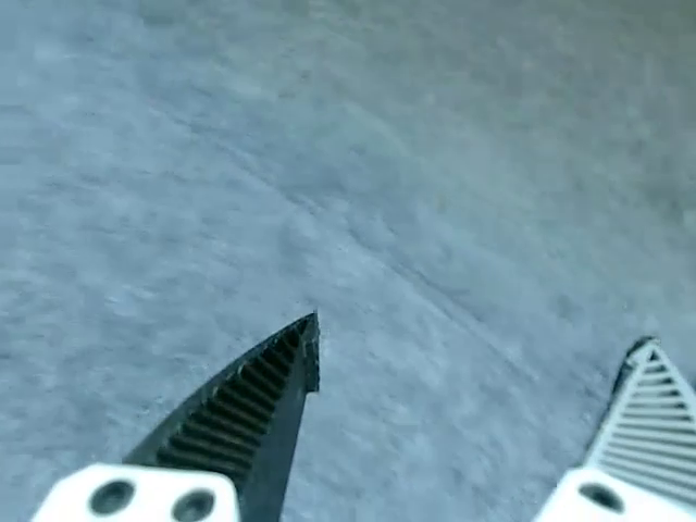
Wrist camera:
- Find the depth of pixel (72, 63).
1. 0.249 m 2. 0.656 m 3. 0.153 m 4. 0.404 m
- 1
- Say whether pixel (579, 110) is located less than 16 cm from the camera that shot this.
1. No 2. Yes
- 1
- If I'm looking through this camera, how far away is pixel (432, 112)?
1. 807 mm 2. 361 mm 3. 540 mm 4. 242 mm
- 4
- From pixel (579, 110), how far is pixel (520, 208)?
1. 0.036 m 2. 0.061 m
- 2
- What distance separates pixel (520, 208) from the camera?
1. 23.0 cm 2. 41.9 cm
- 1
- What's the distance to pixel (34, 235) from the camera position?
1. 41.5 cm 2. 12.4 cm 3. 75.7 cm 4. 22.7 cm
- 4
